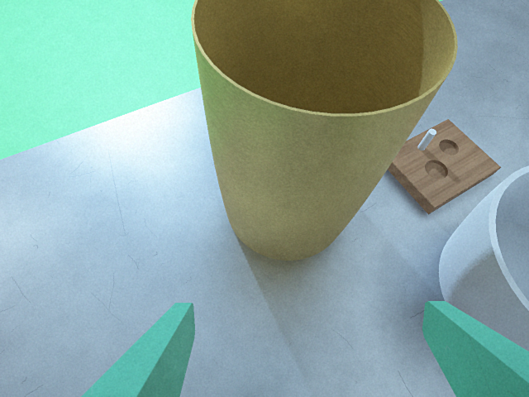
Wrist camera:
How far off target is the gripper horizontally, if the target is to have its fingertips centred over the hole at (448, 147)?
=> 23.5 cm
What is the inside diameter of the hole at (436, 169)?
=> 2.0 cm
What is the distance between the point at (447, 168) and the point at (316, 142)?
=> 21.5 cm
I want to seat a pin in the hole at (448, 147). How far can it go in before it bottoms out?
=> 0.4 cm
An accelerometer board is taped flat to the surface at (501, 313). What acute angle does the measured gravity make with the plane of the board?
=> 3°
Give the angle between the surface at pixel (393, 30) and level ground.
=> 90°
